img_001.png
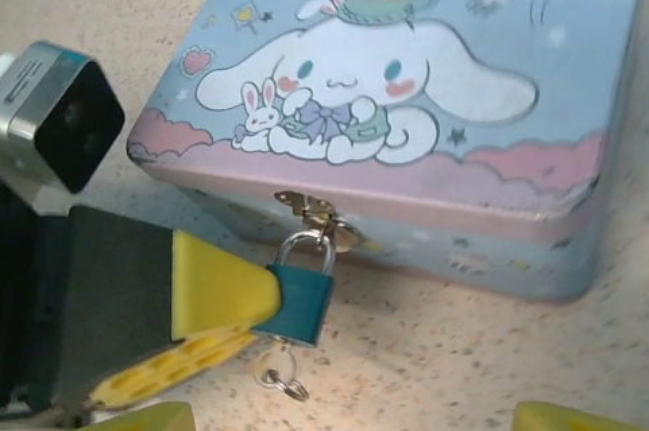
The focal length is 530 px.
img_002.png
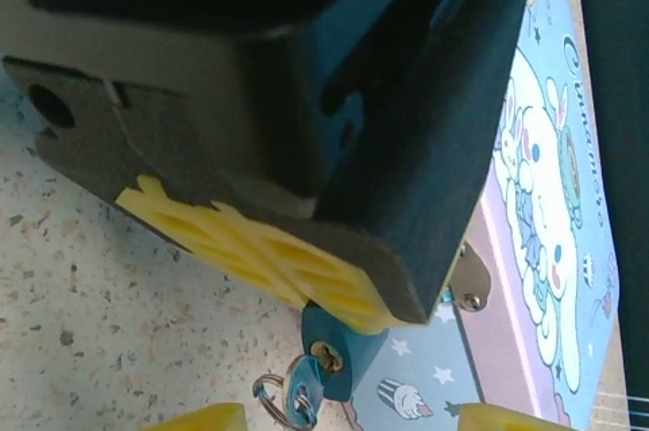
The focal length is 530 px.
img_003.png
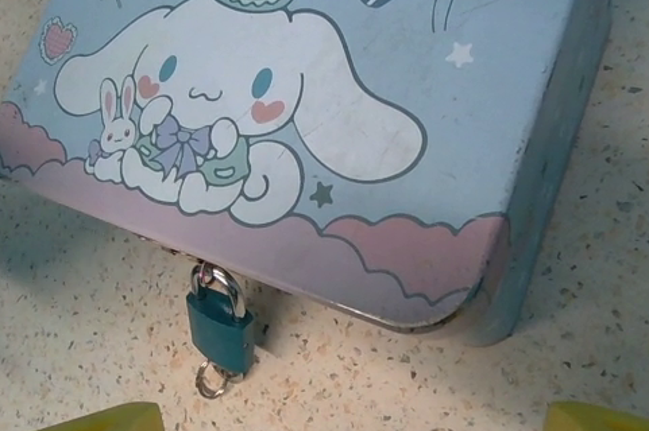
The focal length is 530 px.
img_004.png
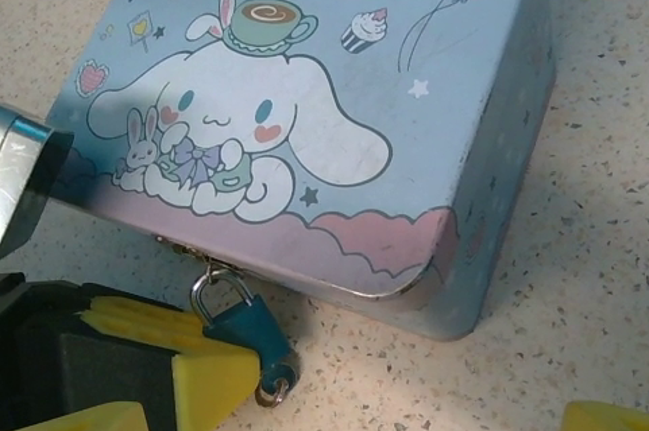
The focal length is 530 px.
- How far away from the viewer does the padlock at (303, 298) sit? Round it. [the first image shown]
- Approximately 0.18 meters
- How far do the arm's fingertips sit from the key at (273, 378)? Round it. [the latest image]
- Approximately 0.11 meters
